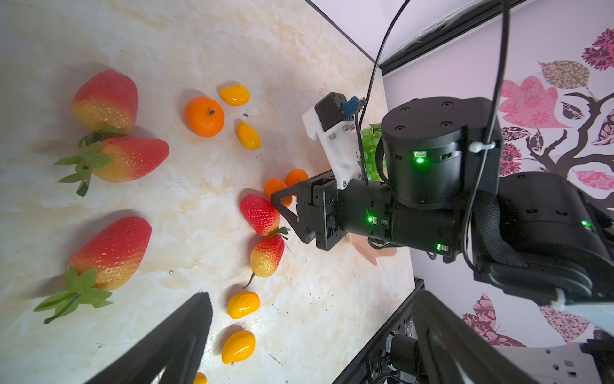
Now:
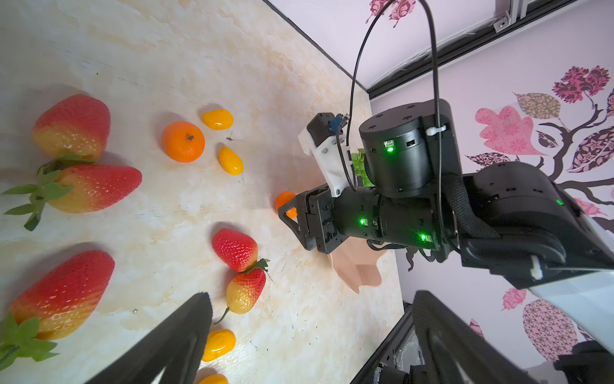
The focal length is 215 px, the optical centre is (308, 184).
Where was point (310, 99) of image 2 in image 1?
[322, 74]
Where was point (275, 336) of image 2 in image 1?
[295, 301]
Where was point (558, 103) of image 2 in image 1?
[587, 71]
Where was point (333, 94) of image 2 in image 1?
[345, 69]
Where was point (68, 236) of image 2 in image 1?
[110, 203]
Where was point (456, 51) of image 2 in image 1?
[476, 18]
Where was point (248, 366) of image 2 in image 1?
[271, 326]
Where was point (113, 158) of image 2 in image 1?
[142, 131]
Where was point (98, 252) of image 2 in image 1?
[137, 218]
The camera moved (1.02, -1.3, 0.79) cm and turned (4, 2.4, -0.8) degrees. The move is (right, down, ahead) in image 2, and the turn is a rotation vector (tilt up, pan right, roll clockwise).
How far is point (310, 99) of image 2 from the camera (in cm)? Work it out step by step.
Same point in image 1: (322, 74)
Lens distortion: small, but non-square pixels can throw off triangulation
Depth by eye ≈ 48.7 cm
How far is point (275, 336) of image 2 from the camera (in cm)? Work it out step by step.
Same point in image 1: (295, 301)
Lens distortion: small, but non-square pixels can throw off triangulation
Depth by eye ≈ 30.2 cm
